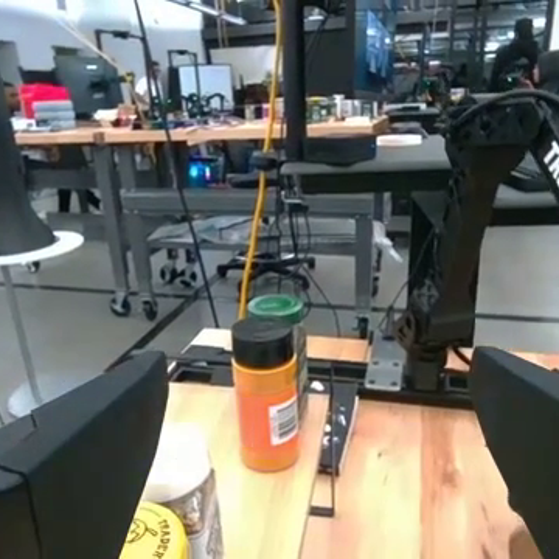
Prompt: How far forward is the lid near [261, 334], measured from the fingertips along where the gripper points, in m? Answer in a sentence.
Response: The approach-axis offset between the TCP and the lid near [261, 334] is 0.225 m.

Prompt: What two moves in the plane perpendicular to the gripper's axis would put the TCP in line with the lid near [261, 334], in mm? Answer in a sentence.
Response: The in-plane displacement from the gripper axis to the lid near [261, 334] amounts to 24 mm left and 98 mm down.

